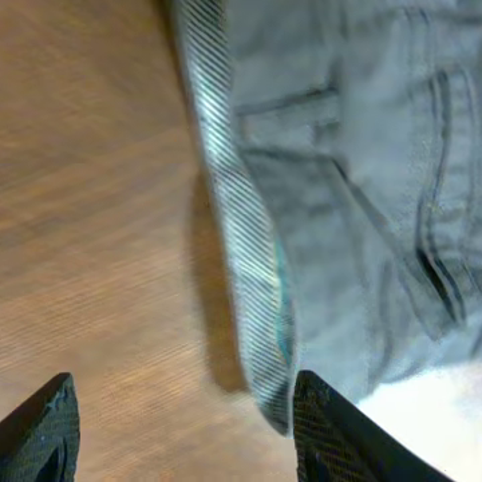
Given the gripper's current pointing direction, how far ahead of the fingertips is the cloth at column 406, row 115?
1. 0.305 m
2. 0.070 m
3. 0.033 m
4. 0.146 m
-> 4. 0.146 m
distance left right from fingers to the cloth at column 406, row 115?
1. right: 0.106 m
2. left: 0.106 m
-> 1. right: 0.106 m
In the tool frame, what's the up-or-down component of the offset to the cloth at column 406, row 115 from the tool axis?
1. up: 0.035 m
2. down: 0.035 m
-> 1. up: 0.035 m
